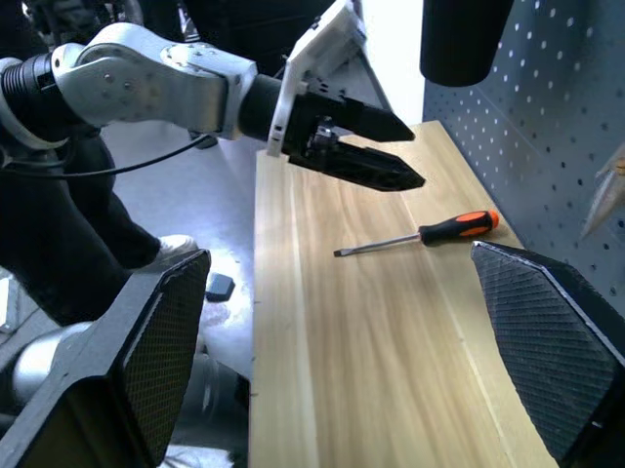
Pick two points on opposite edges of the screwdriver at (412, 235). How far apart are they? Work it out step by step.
Real size ~ 18.1 cm
Endpoints: (334, 251), (498, 219)
Size in the image = sqrt((498 - 334)**2 + (251 - 219)**2) = 167 px
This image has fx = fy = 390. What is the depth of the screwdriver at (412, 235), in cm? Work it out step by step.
Distance from the camera = focal length * real size / size in the image = 390 * 18.1 / 167 = 42.3 cm
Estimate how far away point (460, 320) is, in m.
0.34
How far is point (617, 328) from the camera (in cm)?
6.1
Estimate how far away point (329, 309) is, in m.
0.37
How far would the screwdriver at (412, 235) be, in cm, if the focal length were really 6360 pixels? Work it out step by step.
Distance from the camera = focal length * real size / size in the image = 6360 * 18.1 / 167 = 689.3 cm
